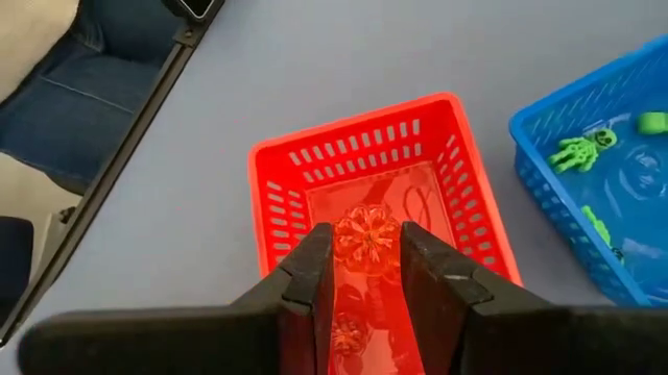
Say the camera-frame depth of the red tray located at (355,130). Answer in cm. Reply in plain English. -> About 18 cm from the camera.
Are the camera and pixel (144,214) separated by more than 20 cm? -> Yes
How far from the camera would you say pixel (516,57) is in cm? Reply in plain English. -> It's about 22 cm away.
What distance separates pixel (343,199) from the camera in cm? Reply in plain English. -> I'd estimate 22 cm.
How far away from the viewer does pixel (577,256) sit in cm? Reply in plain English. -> 18 cm.
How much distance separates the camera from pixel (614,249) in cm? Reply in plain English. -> 18 cm from the camera.
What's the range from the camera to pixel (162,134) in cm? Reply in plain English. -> 28 cm, roughly.
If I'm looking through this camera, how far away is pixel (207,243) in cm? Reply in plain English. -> 24 cm.
